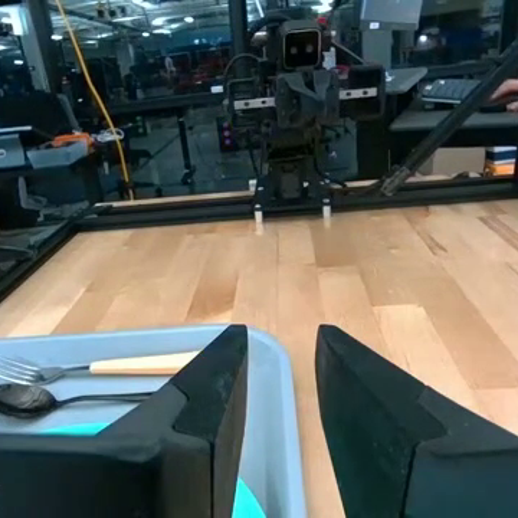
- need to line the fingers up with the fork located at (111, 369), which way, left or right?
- left
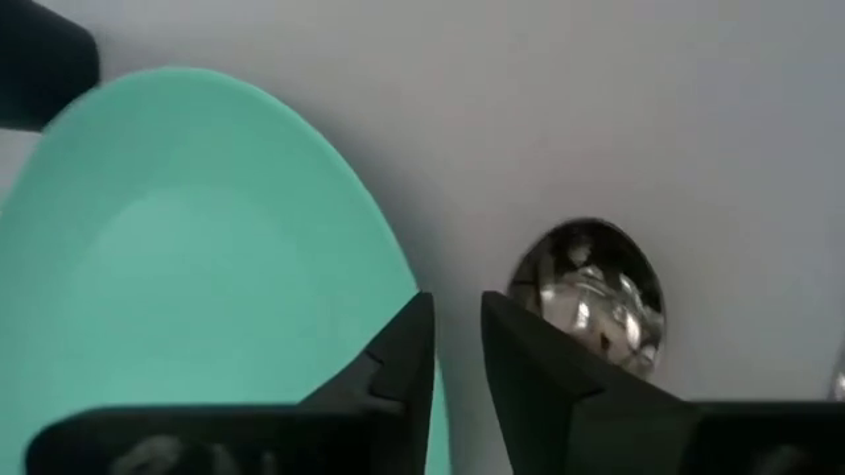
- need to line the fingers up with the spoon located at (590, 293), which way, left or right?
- right
